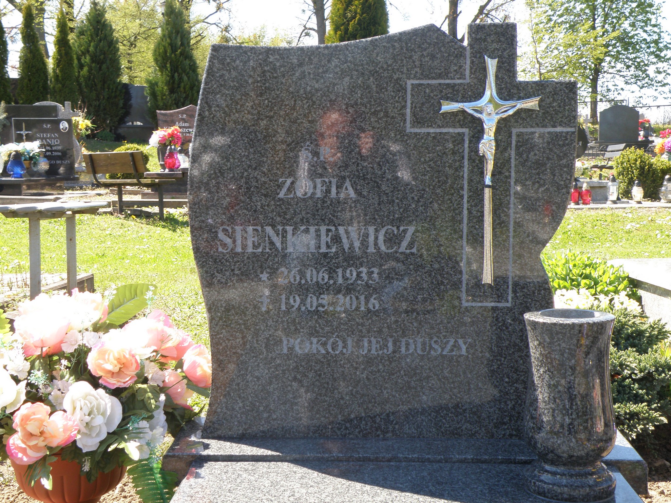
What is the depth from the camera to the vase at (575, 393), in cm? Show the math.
Edges: (569, 309), (570, 501)
Actual size parallel to the image plane ≈ 33.2 cm
Apparent size = √((570 − 569)² + (501 − 309)²) = 192 px
Focal length ≈ 1060 px
Distance from the camera = focal length × actual size / apparent size = 1060 × 33.2 / 192 = 183.3 cm
